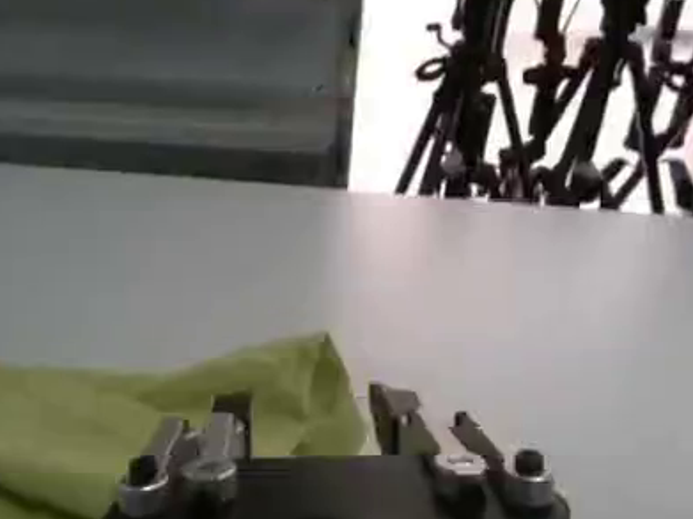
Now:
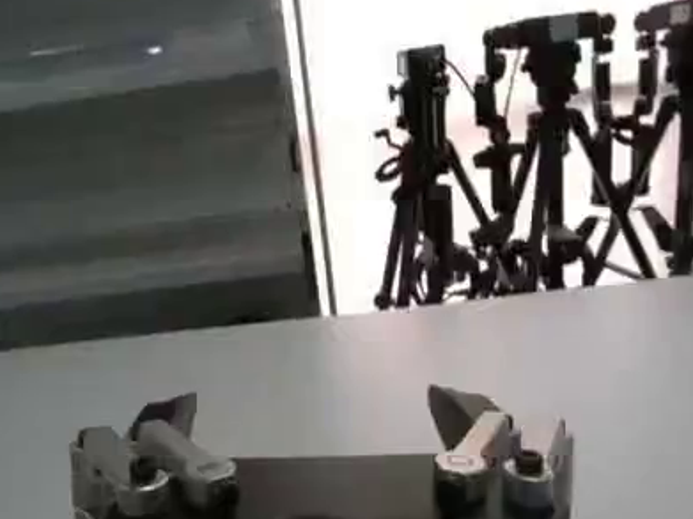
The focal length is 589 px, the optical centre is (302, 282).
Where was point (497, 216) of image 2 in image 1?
[530, 139]
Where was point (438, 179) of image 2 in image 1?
[485, 87]
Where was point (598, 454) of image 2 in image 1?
[630, 355]
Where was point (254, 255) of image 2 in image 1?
[281, 130]
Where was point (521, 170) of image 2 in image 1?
[566, 96]
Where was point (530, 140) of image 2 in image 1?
[582, 66]
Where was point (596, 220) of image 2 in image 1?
[623, 164]
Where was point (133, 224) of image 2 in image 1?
[156, 76]
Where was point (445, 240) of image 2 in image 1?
[477, 150]
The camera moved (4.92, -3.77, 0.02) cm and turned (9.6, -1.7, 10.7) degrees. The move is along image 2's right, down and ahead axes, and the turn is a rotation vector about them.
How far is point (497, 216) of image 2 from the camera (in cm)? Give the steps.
Match in image 1: (530, 139)
Lens distortion: small
With the camera's turn undone = (530, 139) rotated by (-9.6, 1.7, -10.7) degrees = (522, 199)
Shift in x = 522 - 497 = 25 px
Pixels from centre = 522 - 302 = 220 px
Depth = (focal length * move right - pixels from centre * move ahead) / shift = (589 * 4.92 - 220 * 0.02) / 25 = (2897.88 - 4.4) / 25 = 2893.48 / 25 = 115.7 cm
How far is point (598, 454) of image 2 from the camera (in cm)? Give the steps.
Match in image 1: (630, 355)
Lens distortion: small
With the camera's turn undone = (630, 355) rotated by (-9.6, 1.7, -10.7) degrees = (680, 392)
Shift in x = 680 - 598 = 82 px
Pixels from centre = 680 - 302 = 378 px
Depth = (focal length * move right - pixels from centre * move ahead) / shift = (589 * 4.92 - 378 * 0.02) / 82 = (2897.88 - 7.56) / 82 = 2890.32 / 82 = 35.2 cm
